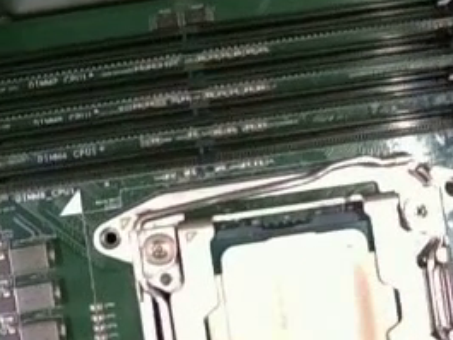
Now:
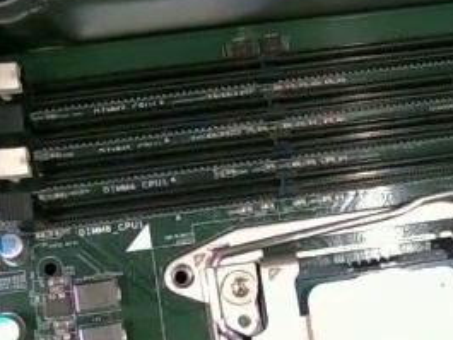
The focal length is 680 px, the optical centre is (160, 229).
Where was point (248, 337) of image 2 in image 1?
[168, 294]
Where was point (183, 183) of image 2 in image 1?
[111, 152]
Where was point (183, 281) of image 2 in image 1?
[112, 242]
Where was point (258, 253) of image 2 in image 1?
[179, 217]
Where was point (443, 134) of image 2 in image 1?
[360, 101]
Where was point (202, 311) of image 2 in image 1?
[128, 270]
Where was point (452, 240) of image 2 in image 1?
[361, 203]
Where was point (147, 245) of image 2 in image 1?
[78, 209]
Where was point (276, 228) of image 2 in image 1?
[196, 193]
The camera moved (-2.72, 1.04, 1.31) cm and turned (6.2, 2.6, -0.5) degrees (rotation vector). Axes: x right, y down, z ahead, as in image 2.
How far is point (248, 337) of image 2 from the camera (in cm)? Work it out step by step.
Same point in image 1: (168, 294)
Lens distortion: small
With the camera's turn undone = (168, 294) rotated by (-6.2, -2.6, 0.5) degrees = (136, 369)
Shift in x = 136 - 248 = -112 px
Pixels from centre = 136 - 160 = -24 px
Depth = (focal length · move right - pixels from centre · move ahead) / shift = (680 · (-2.72) - (-24) · 1.31) / (-112) = (-1849.6 - (-31.44)) / (-112) = -1818.16 / (-112) = 16.2 cm
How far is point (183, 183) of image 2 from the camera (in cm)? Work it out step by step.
Same point in image 1: (111, 152)
Lens distortion: small
With the camera's turn undone = (111, 152) rotated by (-6.2, -2.6, 0.5) degrees = (81, 225)
Shift in x = 81 - 183 = -102 px
Pixels from centre = 81 - 160 = -79 px
Depth = (focal length · move right - pixels from centre · move ahead) / shift = (680 · (-2.72) - (-79) · 1.31) / (-102) = (-1849.6 - (-103.49)) / (-102) = -1746.11 / (-102) = 17.1 cm
